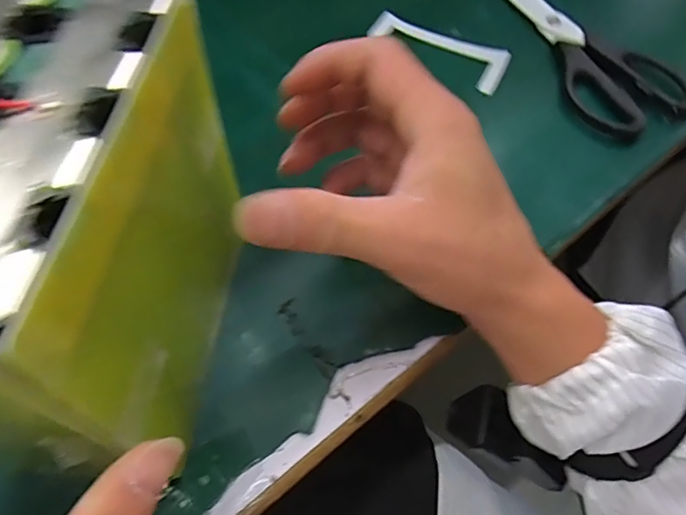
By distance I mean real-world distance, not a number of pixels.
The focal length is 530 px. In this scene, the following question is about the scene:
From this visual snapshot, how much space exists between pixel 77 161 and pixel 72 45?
45 mm

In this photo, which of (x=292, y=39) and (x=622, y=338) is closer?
(x=622, y=338)

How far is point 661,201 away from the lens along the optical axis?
55.0 centimetres

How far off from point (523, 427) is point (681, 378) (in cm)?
7.0

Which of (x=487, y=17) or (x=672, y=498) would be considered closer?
(x=672, y=498)

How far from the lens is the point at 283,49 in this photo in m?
0.39

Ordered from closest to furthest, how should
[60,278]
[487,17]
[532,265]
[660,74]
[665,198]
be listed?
[60,278], [532,265], [660,74], [487,17], [665,198]

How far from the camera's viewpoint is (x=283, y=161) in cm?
25.0

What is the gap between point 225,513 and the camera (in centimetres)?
22.6

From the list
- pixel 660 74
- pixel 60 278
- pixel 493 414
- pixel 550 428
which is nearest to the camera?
pixel 60 278

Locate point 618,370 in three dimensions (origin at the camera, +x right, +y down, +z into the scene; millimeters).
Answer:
(109, 45, 205)

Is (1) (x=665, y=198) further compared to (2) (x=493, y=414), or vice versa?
(1) (x=665, y=198)

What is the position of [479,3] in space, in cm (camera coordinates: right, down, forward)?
(10.8, -20.2, 41.4)

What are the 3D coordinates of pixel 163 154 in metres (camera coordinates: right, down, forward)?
(-0.060, -0.035, 0.180)

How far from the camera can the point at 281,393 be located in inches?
9.90

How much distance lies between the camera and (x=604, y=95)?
0.35 m

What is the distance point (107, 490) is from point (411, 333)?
0.15m

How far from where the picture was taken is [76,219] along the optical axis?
13.0 cm

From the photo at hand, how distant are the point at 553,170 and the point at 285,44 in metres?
0.21

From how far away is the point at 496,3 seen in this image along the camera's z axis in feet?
1.34

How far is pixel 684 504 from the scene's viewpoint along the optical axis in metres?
0.22

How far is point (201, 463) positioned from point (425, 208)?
0.481ft
